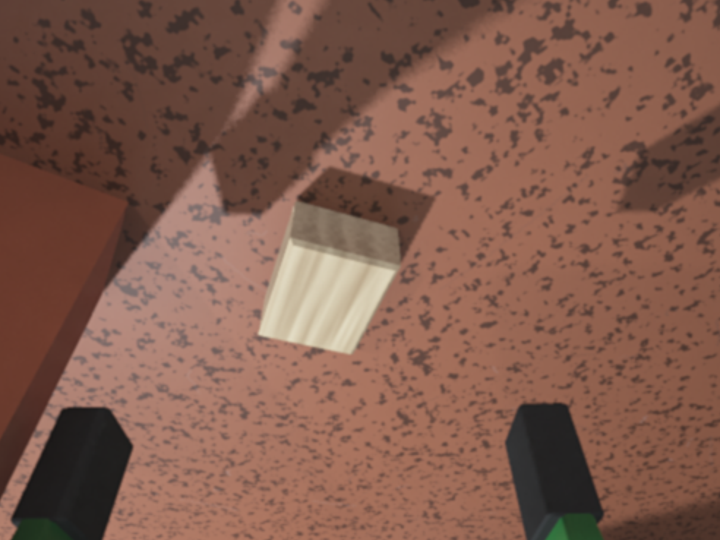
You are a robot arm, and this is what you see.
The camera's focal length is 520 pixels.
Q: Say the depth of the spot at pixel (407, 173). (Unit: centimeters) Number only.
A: 13.3
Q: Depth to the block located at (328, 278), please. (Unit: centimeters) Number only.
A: 13.4
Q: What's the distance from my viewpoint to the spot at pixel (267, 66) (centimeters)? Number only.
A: 11.4
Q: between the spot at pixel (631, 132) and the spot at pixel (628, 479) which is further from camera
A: spot at pixel (628, 479)
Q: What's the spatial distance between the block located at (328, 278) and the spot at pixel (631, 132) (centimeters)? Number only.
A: 8.2
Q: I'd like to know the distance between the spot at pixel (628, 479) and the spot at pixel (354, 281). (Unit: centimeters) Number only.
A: 20.4
